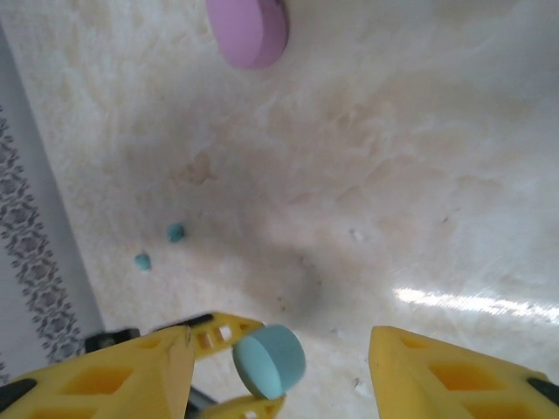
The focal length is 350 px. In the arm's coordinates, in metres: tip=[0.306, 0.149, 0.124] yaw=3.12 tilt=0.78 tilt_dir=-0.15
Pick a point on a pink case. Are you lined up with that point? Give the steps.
Pink case: pixel (250, 30)
Spot straight below the gripper: (441, 226)
Error right in the picture ≈ -0.106 m
Error up in the picture ≈ 0.095 m
Picture right, in the arm's axes = (cos(yaw), sin(yaw)) = (cos(3.12), sin(3.12)) = (-1.000, 0.022)
Picture up, in the arm's axes = (-sin(yaw), cos(yaw)) = (-0.022, -1.000)
Move = error right × picture right + error up × picture up = -0.106 × (-1.000, 0.022) + 0.095 × (-0.022, -1.000) = (0.104, -0.097) m
Target = tip + move = (0.306, 0.149) + (0.104, -0.097) = (0.410, 0.052) m
Length of the move = √(0.104² + (-0.097)²) = 0.142 m
Lined up (within 0.02 m)? 0.142 ≥ 0.02, so no
